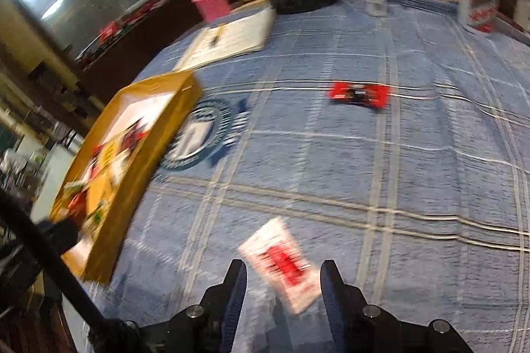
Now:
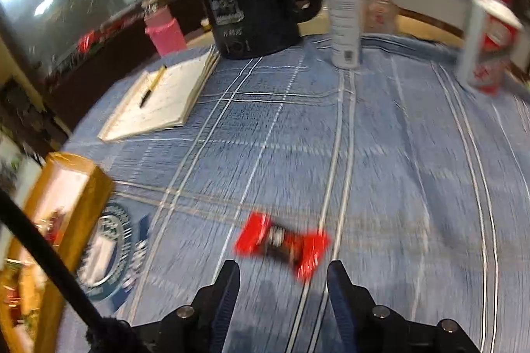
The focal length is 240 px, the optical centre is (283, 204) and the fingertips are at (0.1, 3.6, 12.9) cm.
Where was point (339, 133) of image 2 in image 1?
[383, 47]
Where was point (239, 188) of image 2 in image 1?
[324, 74]
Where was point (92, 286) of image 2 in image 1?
[185, 158]
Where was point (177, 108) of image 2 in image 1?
[252, 41]
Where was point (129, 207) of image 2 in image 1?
[225, 98]
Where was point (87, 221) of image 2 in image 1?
[180, 115]
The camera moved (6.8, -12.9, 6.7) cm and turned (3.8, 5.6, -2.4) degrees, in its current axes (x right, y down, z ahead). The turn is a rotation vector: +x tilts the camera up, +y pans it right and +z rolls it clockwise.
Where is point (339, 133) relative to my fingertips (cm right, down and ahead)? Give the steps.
Match in image 1: (383, 47)
Lens distortion: too large to triangulate
Depth ≈ 22.1 cm
Right of the camera ≈ 5.4 cm
Down from the camera ≈ -6.9 cm
From the fingertips = (right, down, depth) − fingertips = (5.4, -6.9, 22.1) − (0.1, 3.6, 12.9) = (5.3, -10.5, 9.2) cm
Is that point where the fingertips would close? no
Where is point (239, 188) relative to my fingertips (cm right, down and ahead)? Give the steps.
Match in image 1: (324, 74)
Lens distortion: too large to triangulate
Depth ≈ 21.0 cm
Right of the camera = (x − centre x) × depth ÷ focal length = (239 − 283) × 21.0 ÷ 240 = -3.9 cm
Down from the camera = (y − centre y) × depth ÷ focal length = (188 − 204) × 21.0 ÷ 240 = -1.4 cm
From the fingertips = (right, down, depth) − fingertips = (-3.9, -1.4, 21.0) − (0.1, 3.6, 12.9) = (-4.0, -5.0, 8.1) cm
Is that point where the fingertips would close? no
